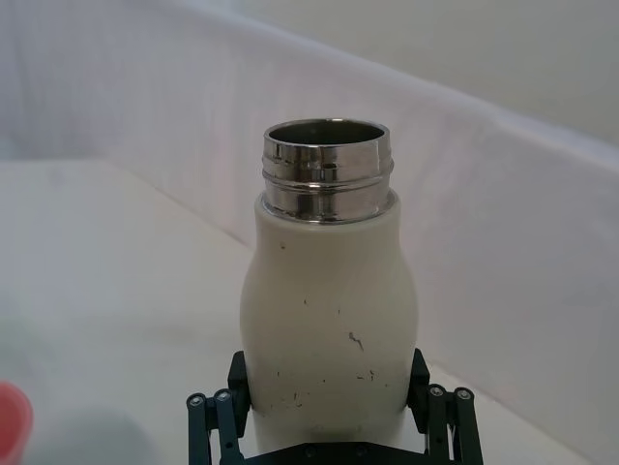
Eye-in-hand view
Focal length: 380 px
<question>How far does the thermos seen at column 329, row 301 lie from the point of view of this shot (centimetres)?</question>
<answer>The depth of the thermos seen at column 329, row 301 is 12 centimetres.</answer>
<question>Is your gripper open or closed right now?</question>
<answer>Partly open, around an object</answer>
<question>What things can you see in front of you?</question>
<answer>There is a cream bottle with a shiny metal neck, black gripper fingers, part of a rounded pinkish-red object at the left edge, and a white surface with a whitish barrier behind it.</answer>
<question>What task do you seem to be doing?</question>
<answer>Gripping or handling a bottle</answer>
